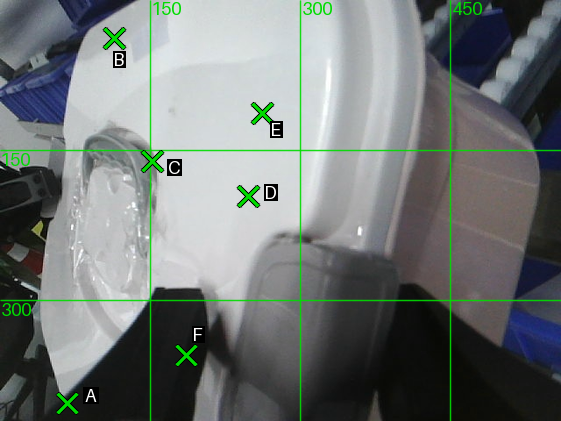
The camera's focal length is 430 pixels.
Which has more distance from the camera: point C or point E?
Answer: Point C
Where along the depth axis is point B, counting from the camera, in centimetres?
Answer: Around 21.8 cm
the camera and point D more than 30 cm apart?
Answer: No
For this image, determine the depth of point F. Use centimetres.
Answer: Around 8.1 cm
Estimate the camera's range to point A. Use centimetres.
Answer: Around 6.5 cm
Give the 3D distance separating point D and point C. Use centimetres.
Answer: Around 6.1 cm
